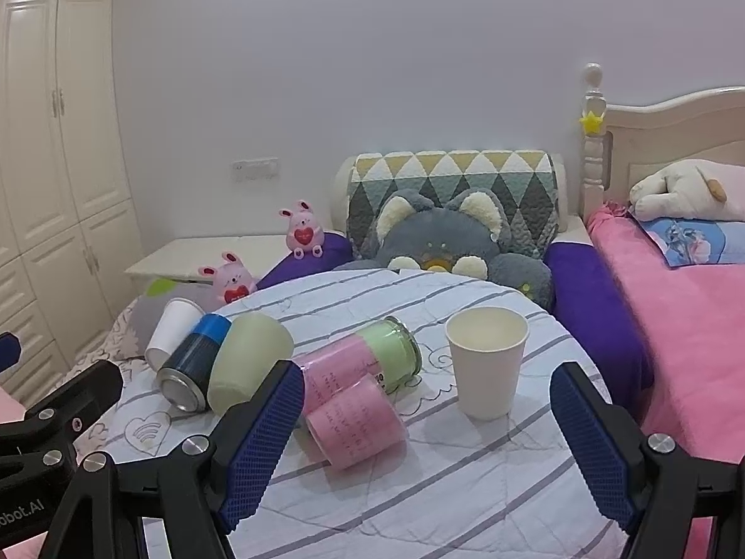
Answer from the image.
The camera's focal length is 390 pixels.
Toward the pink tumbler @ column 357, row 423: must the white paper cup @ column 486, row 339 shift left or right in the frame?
left
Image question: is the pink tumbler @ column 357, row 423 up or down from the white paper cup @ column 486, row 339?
down
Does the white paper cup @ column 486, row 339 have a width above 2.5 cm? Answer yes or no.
Yes
